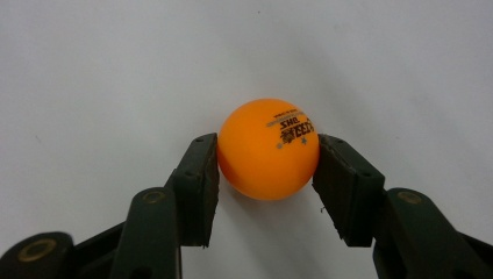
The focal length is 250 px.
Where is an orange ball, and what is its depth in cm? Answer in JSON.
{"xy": [268, 138], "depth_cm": 7.1}
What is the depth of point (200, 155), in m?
0.079
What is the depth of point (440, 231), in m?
0.054
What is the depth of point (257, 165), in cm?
7.1
